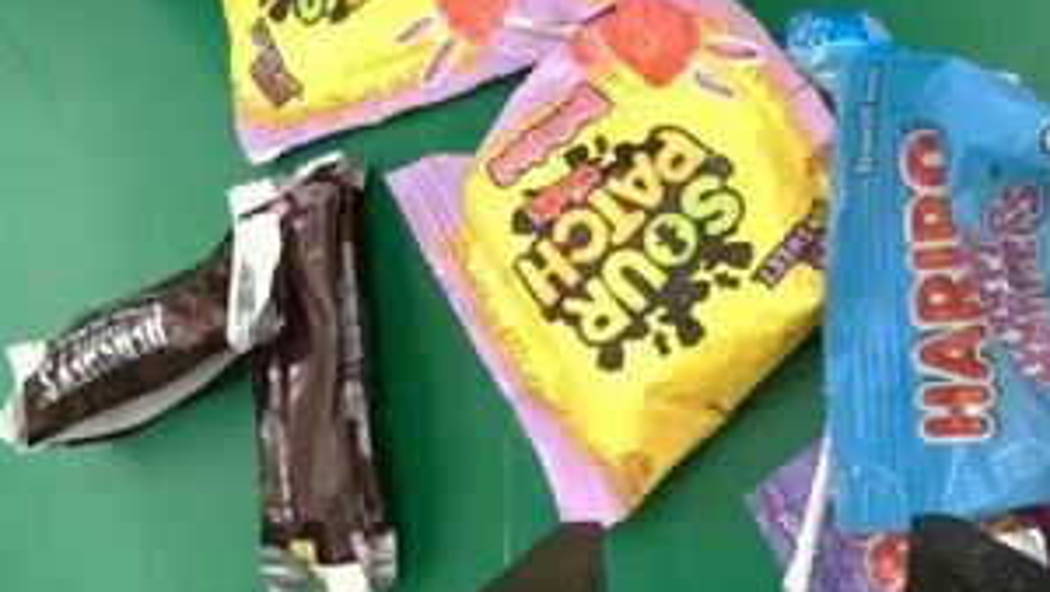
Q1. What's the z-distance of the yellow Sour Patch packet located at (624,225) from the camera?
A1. I'd estimate 19.4 centimetres.

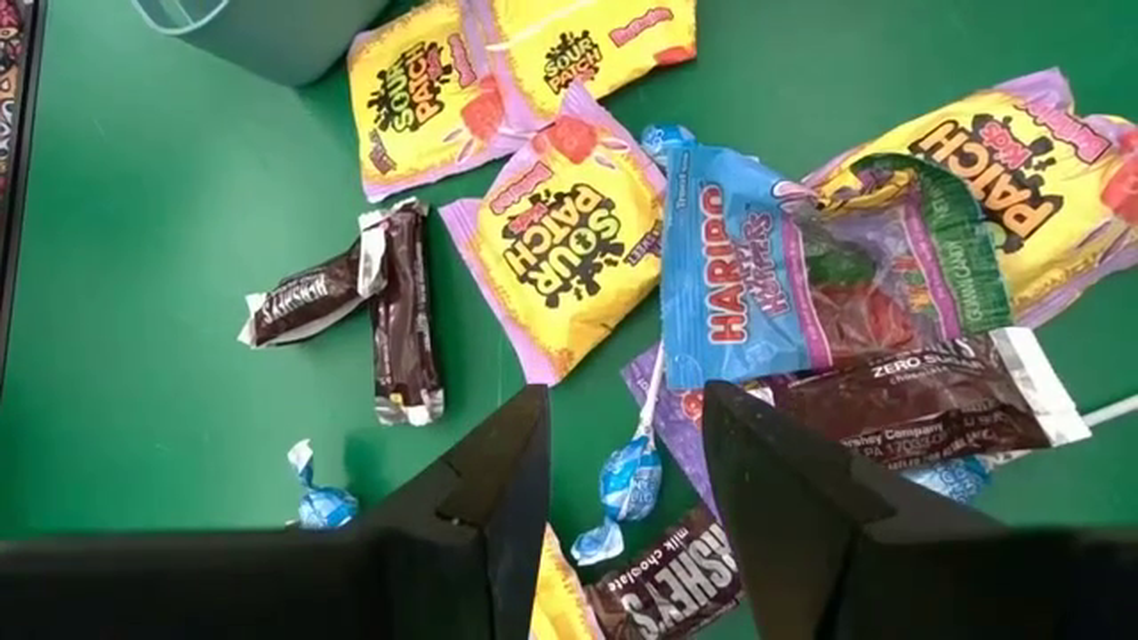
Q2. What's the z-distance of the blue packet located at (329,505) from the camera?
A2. I'd estimate 21.3 centimetres.

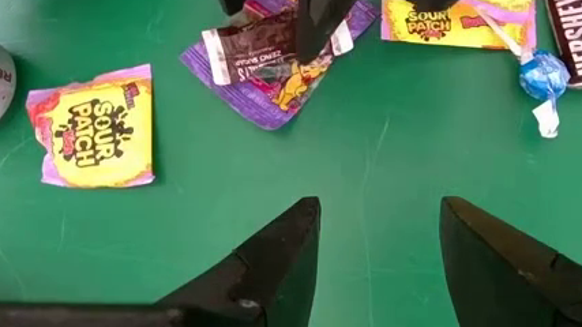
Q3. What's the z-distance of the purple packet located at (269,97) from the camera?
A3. I'd estimate 24.1 centimetres.

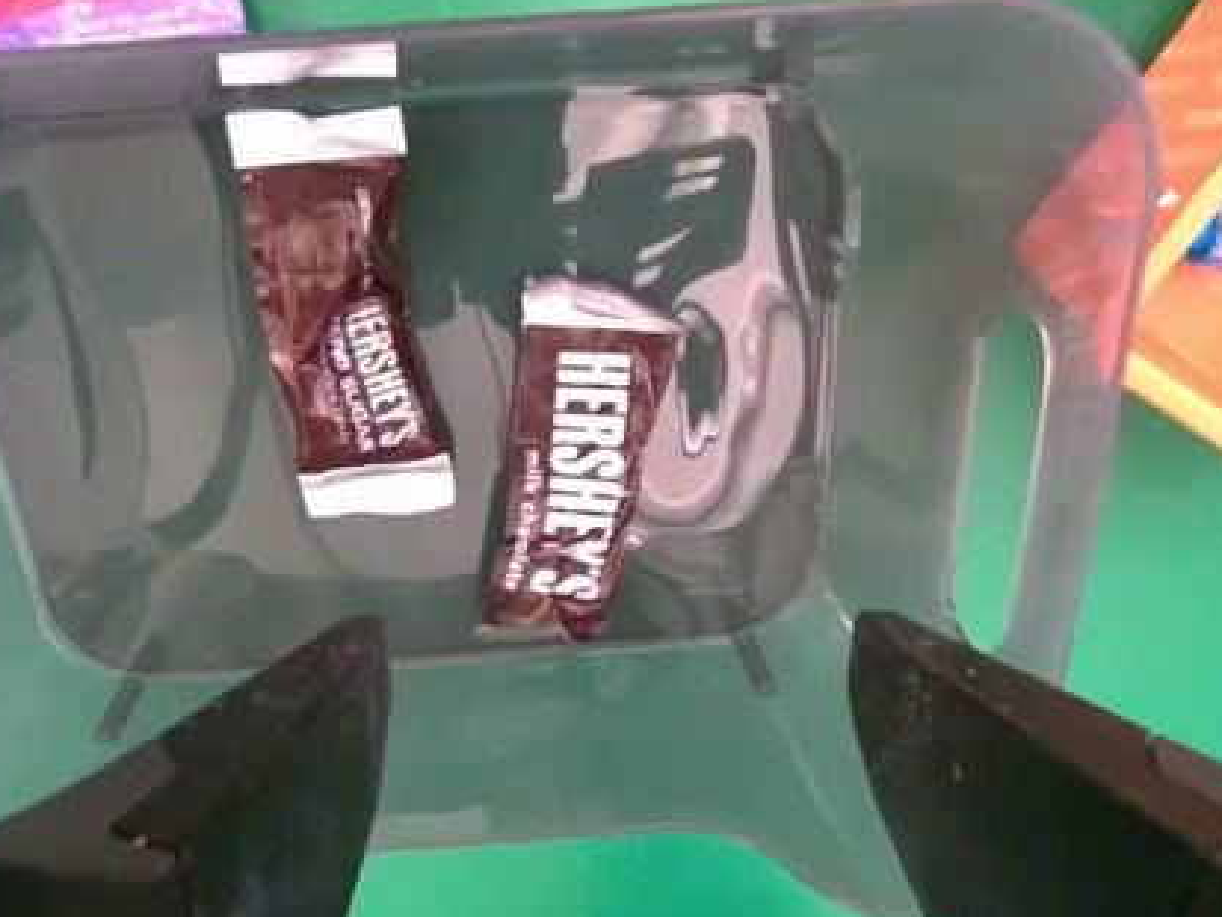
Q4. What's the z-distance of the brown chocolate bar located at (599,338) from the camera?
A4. I'd estimate 18.7 centimetres.

